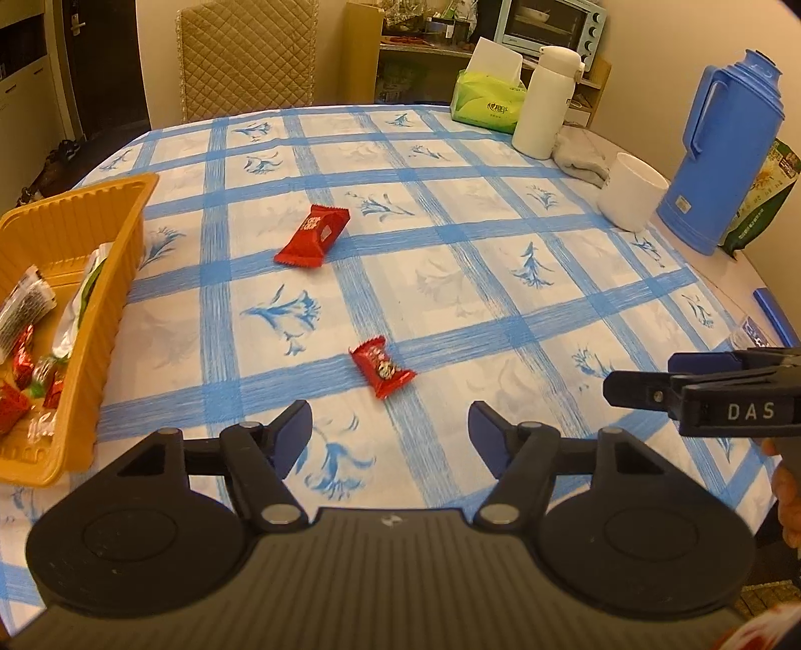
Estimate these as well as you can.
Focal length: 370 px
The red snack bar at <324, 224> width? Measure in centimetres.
3.1 centimetres.
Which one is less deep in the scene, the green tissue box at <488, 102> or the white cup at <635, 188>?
The white cup.
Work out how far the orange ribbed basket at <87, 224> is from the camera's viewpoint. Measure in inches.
10.4 inches.
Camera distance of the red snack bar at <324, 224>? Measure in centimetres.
30.3 centimetres.
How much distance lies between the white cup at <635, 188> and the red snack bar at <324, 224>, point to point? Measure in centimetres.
37.8 centimetres.
